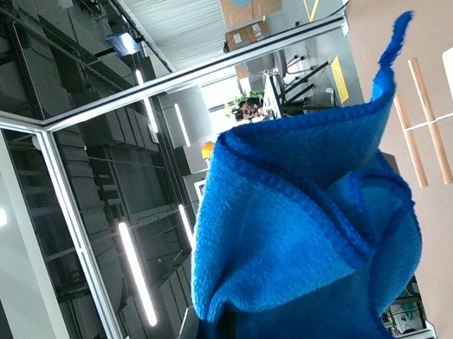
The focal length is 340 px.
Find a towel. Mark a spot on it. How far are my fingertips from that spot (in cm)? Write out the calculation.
Where the fingertips would meet: at (211, 325), depth ≈ 16.4 cm
Towel: at (300, 246), depth ≈ 12.6 cm
Forward = object depth − fingertip depth = 12.6 − 16.4 = -3.8 cm
Right of the fingertips ≈ 3.6 cm
Down from the fingertips ≈ -4.4 cm
Total distance = √(forward² + right² + down²) = √((-3.8)² + 3.6² + (-4.4)²) = 6.8 cm
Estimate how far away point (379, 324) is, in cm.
15.2
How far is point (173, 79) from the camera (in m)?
1.161
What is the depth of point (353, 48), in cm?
113.2
